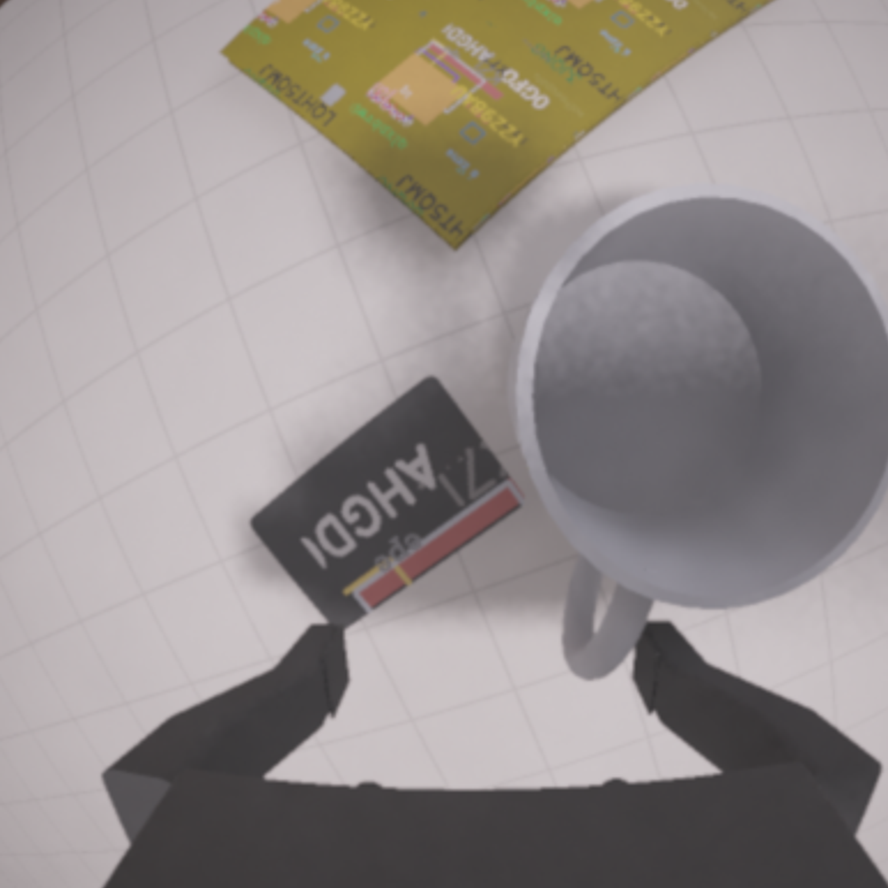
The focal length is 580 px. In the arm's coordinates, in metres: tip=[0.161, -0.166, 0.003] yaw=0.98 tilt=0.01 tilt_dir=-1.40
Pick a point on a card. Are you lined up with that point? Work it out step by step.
Card: at (387, 504)
Spot straight below the gripper: (491, 587)
Offset right in the picture: about -0.035 m
Offset up in the picture: about 0.031 m
Picture right, in the arm's axes = (cos(yaw), sin(yaw)) = (cos(0.98), sin(0.98)) = (0.557, 0.830)
Picture up, in the arm's axes = (-sin(yaw), cos(yaw)) = (-0.830, 0.557)
Move = offset right * picture right + offset up * picture up = -0.035 * (0.557, 0.830) + 0.031 * (-0.830, 0.557) = (-0.045, -0.012) m
Goal = tip + move = (0.161, -0.166) + (-0.045, -0.012) = (0.116, -0.178) m
Distance to move = sqrt((-0.045)^2 + (-0.012)^2) = 0.047 m
Lined up (within 0.02 m)? 0.047 >= 0.02, so no
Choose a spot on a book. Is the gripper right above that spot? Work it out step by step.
Book: at (477, 70)
Spot straight below the gripper: (491, 587)
Offset right in the picture: about -0.003 m
Offset up in the picture: about 0.179 m
Picture right, in the arm's axes = (cos(yaw), sin(yaw)) = (cos(0.98), sin(0.98)) = (0.557, 0.830)
Picture up, in the arm's axes = (-sin(yaw), cos(yaw)) = (-0.830, 0.557)
Move = offset right * picture right + offset up * picture up = -0.003 * (0.557, 0.830) + 0.179 * (-0.830, 0.557) = (-0.150, 0.097) m
Goal = tip + move = (0.161, -0.166) + (-0.150, 0.097) = (0.011, -0.069) m
Distance to move = sqrt((-0.150)^2 + 0.097^2) = 0.179 m
Lined up (within 0.02 m)? 0.179 >= 0.02, so no
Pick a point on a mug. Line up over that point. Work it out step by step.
Mug: at (705, 408)
Spot straight below the gripper: (491, 587)
Offset right in the picture: about 0.072 m
Offset up in the picture: about 0.063 m
Picture right, in the arm's axes = (cos(yaw), sin(yaw)) = (cos(0.98), sin(0.98)) = (0.557, 0.830)
Picture up, in the arm's axes = (-sin(yaw), cos(yaw)) = (-0.830, 0.557)
Move = offset right * picture right + offset up * picture up = 0.072 * (0.557, 0.830) + 0.063 * (-0.830, 0.557) = (-0.012, 0.095) m
Goal = tip + move = (0.161, -0.166) + (-0.012, 0.095) = (0.149, -0.071) m
Distance to move = sqrt((-0.012)^2 + 0.095^2) = 0.096 m
Lined up to begin with (within 0.02 m)? 0.096 >= 0.02, so no
